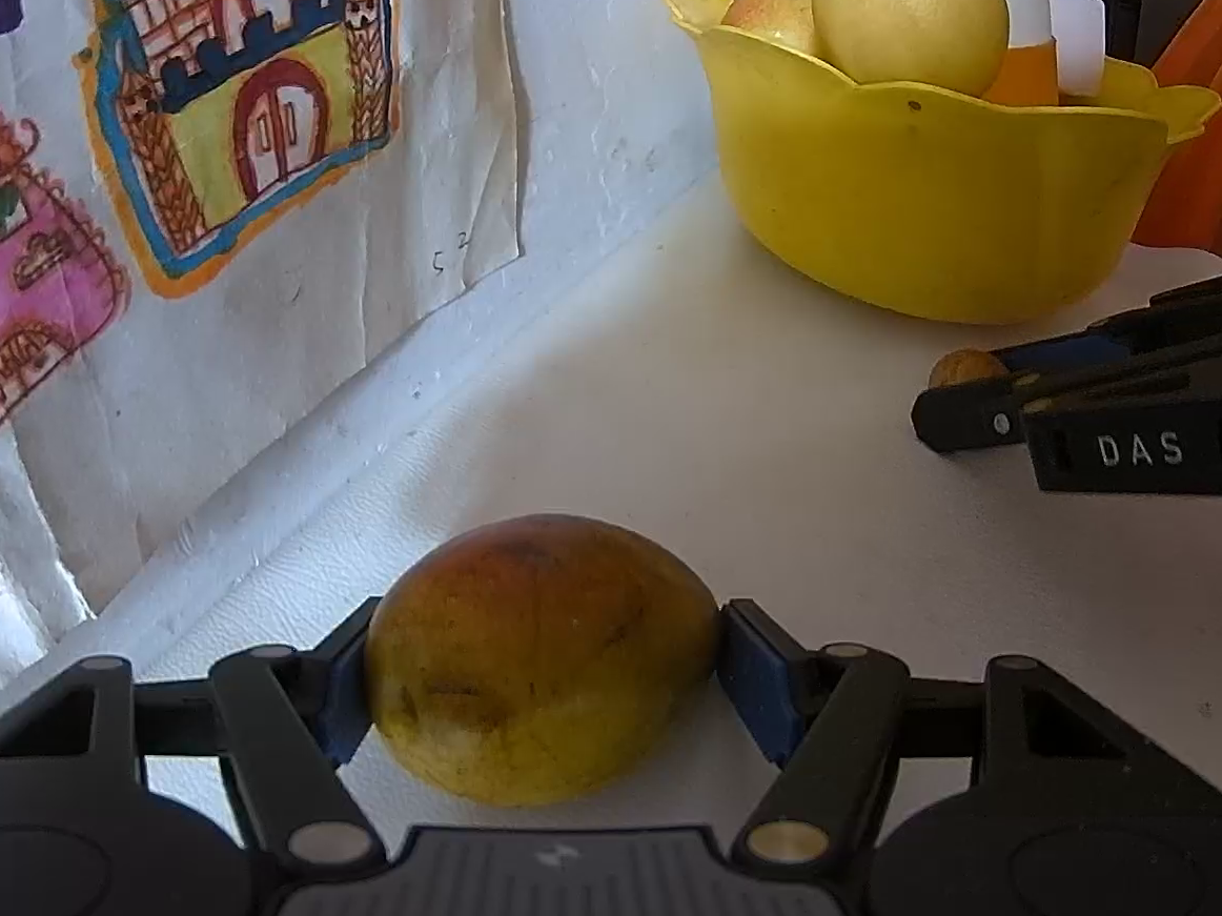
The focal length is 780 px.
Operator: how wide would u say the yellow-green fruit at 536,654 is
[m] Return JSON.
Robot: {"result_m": 0.046}
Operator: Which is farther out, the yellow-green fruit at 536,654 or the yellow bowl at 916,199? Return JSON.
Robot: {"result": "yellow bowl"}
